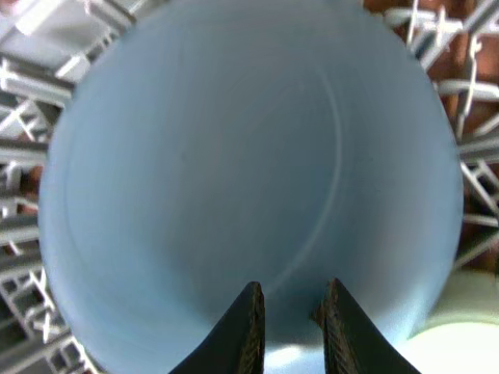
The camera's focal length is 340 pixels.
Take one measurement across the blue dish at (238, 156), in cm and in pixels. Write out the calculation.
True size ≈ 17.1 cm
Edges: (41, 187), (461, 187)
Apparent size = 461 - 41 = 420 px
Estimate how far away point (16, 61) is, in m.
0.208
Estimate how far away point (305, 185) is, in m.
0.112
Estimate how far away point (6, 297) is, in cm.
24.0
